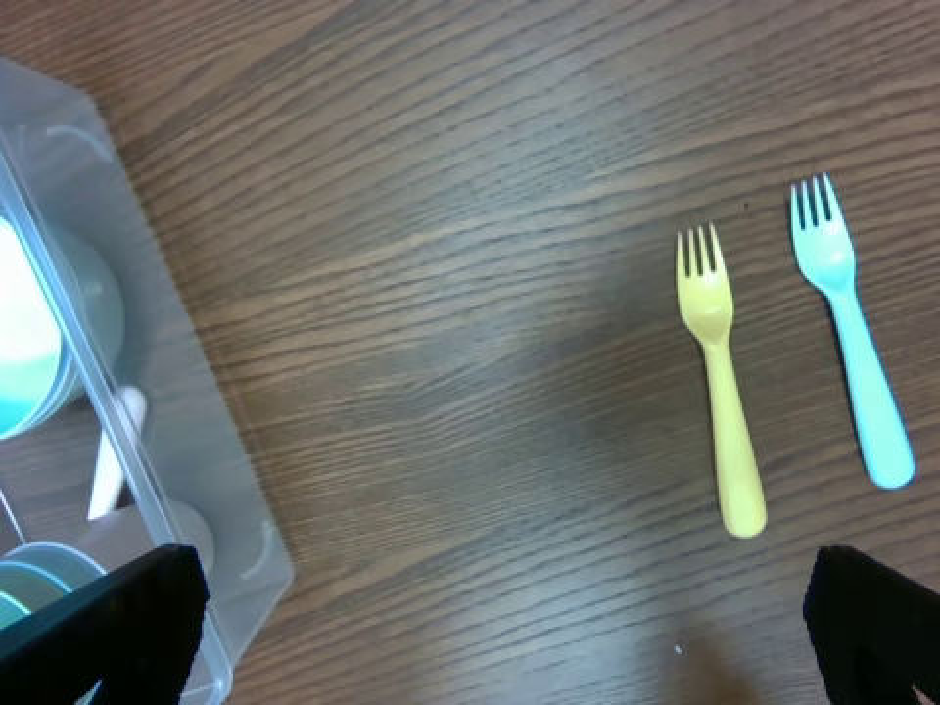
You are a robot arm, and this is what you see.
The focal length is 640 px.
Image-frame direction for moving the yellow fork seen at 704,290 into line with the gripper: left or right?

left

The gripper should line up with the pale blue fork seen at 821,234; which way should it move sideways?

right

